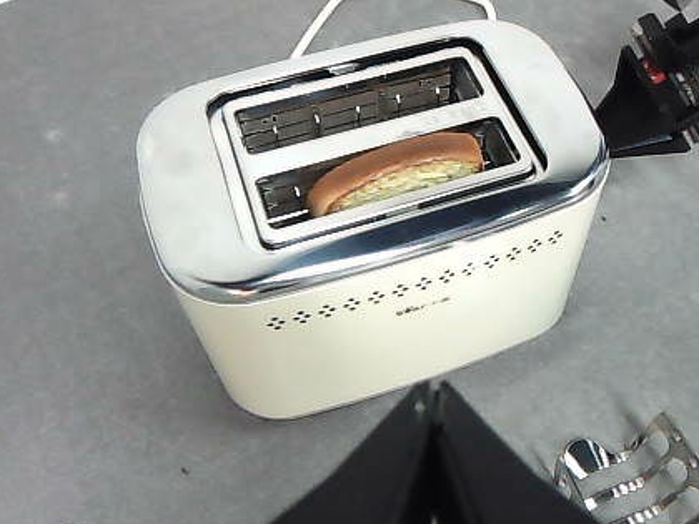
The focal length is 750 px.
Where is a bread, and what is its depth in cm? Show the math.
Location: (406, 165)
Endpoints: (308, 194), (477, 145)
Size in pixels = sqrt((477 - 308)**2 + (194 - 145)**2) = 176 px
True size ~ 9.6 cm
Depth = focal length * true size / size in pixels = 750 * 9.6 / 176 = 40.9 cm
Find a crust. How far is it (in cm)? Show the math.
Location: (443, 145)
Endpoints: (308, 193), (479, 144)
Size in pixels = sqrt((479 - 308)**2 + (193 - 144)**2) = 178 px
True size ~ 9.7 cm
Depth = focal length * true size / size in pixels = 750 * 9.7 / 178 = 40.9 cm
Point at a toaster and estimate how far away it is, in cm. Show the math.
Location: (343, 306)
Endpoints: (179, 303), (578, 88)
Size in pixels = sqrt((578 - 179)**2 + (303 - 88)**2) = 453 px
True size ~ 24.6 cm
Depth = focal length * true size / size in pixels = 750 * 24.6 / 453 = 40.7 cm
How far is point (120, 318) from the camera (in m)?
0.552
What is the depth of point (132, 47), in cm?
70.6
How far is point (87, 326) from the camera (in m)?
0.549
